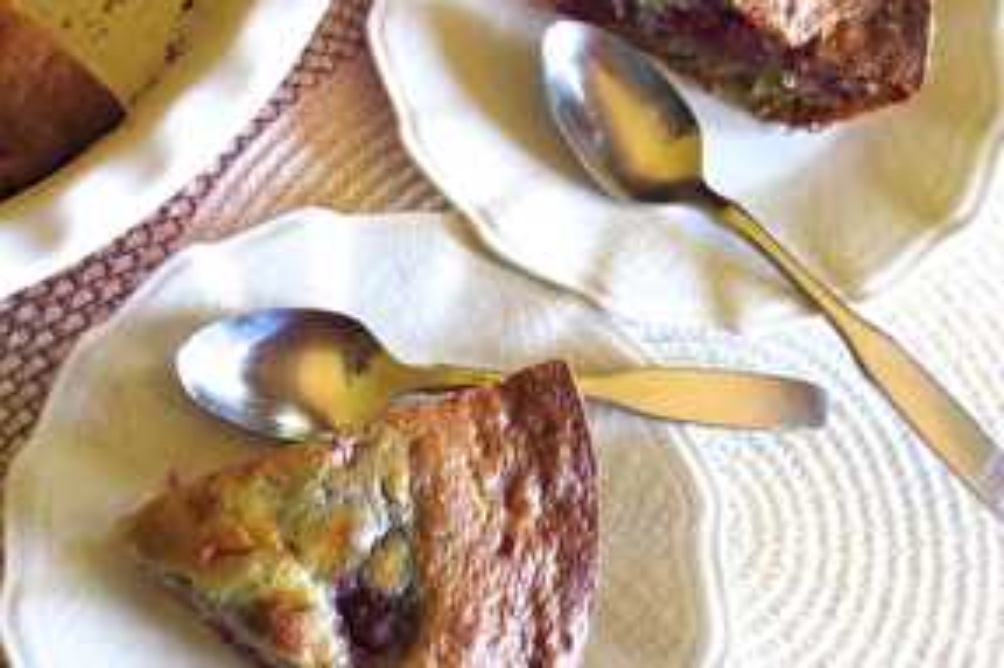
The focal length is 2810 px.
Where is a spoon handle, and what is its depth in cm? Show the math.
Position in the image: (669, 393)
Edge pixels: (404, 375), (823, 407)
Span in pixels = √((823 − 404)² + (407 − 375)²) = 420 px
Actual span ≈ 9.6 cm
Distance from the camera = focal length × actual span / span in pixels = 2810 × 9.6 / 420 = 64.2 cm
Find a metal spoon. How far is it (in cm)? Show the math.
Position in the image: (365, 382)
Edge pixels: (176, 368), (820, 403)
Span in pixels = √((820 − 176)² + (403 − 368)²) = 645 px
Actual span ≈ 14.6 cm
Distance from the camera = focal length × actual span / span in pixels = 2810 × 14.6 / 645 = 63.6 cm
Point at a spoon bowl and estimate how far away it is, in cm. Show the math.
Position in the image: (620, 117)
Edge pixels: (550, 29), (687, 197)
Span in pixels = √((687 − 550)² + (197 − 29)²) = 217 px
Actual span ≈ 5.2 cm
Distance from the camera = focal length × actual span / span in pixels = 2810 × 5.2 / 217 = 67.3 cm
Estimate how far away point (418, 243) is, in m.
0.655
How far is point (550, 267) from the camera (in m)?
0.652
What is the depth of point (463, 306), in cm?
65.0
